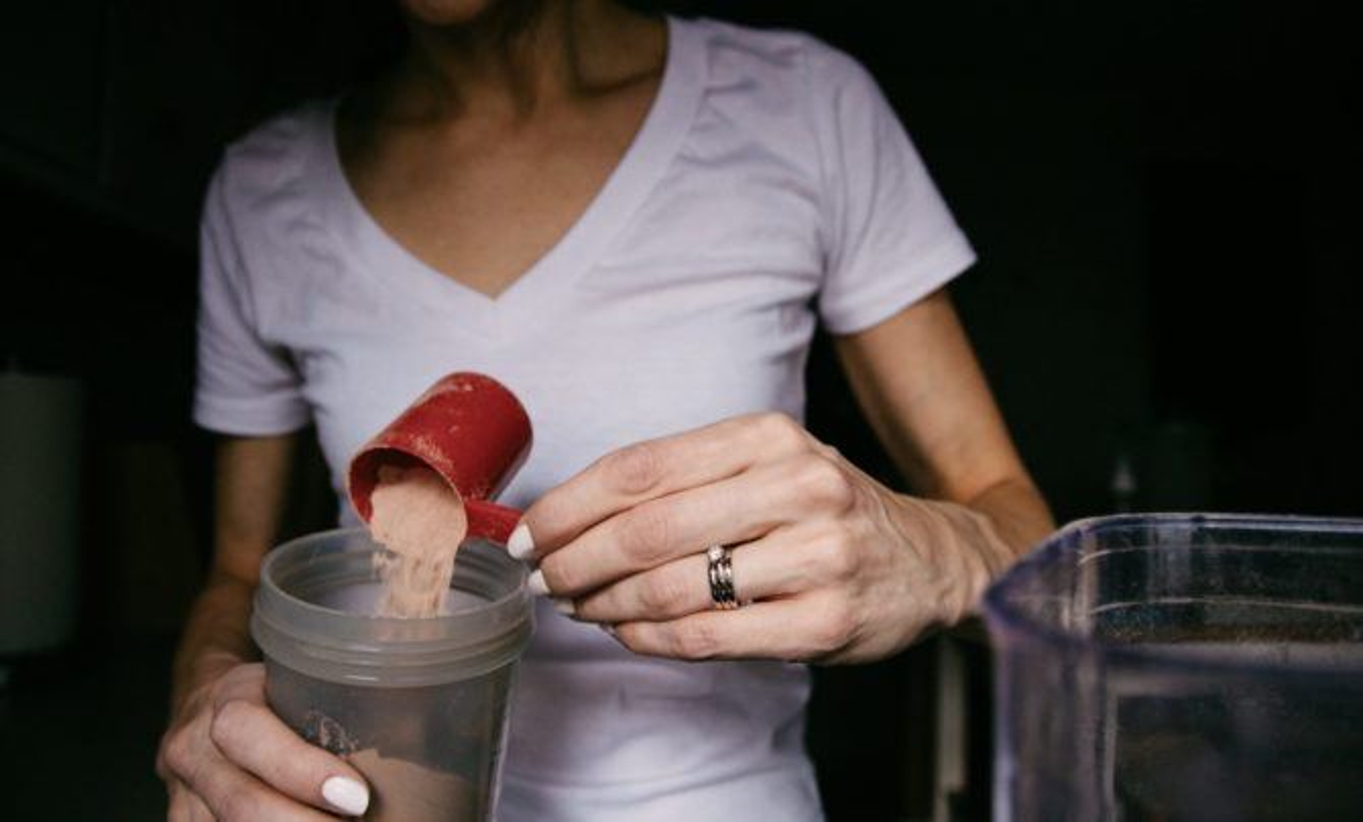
Estimate the red plastic scoop at pixel (454,448)'s real width, not how big it looks in the image. 53 mm.
From this vantage point, how far off is the red plastic scoop at pixel (454,448)? 483 mm.
